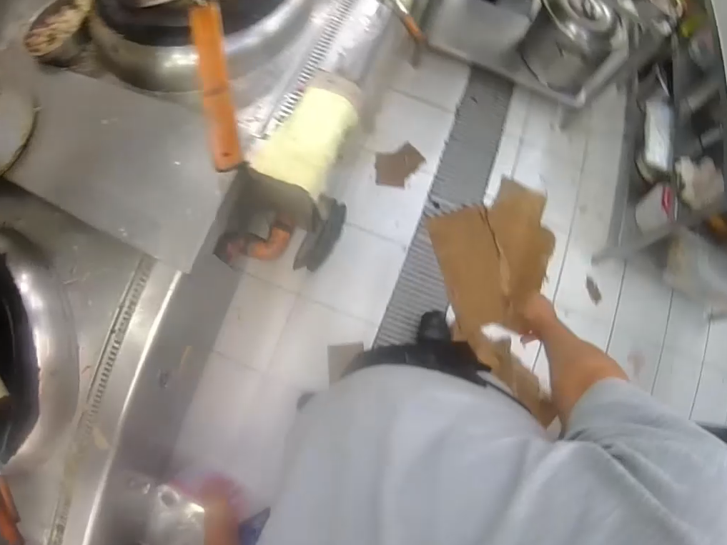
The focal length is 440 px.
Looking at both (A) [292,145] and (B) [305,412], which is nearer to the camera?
(B) [305,412]

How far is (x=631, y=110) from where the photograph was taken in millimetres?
1643

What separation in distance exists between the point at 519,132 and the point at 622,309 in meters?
0.873

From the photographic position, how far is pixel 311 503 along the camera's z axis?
0.995 feet

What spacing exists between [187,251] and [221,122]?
28.2 centimetres

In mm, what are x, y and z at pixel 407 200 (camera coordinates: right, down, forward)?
(163, -269, 1625)

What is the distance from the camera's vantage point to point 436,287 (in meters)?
1.577

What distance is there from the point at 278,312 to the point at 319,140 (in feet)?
2.907

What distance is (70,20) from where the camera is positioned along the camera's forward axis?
29.59 inches

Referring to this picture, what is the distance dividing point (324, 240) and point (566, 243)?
104.6cm

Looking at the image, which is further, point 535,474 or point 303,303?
point 303,303

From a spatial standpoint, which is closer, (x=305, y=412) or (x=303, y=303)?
(x=305, y=412)

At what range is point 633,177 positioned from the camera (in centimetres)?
150.6

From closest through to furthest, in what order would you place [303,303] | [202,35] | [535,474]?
1. [535,474]
2. [202,35]
3. [303,303]

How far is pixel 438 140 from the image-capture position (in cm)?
168.8

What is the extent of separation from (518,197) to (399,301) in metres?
0.649

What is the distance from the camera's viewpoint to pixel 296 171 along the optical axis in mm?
753

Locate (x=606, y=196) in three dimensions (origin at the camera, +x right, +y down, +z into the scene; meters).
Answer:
(1.080, -0.318, 1.711)

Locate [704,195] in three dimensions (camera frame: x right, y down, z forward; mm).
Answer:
(1089, -219, 1070)

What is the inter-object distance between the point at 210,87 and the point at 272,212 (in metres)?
0.823

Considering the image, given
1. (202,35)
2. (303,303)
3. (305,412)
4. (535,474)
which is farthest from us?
(303,303)

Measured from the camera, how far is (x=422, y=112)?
169.5 cm

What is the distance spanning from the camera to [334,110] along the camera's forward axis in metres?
0.777
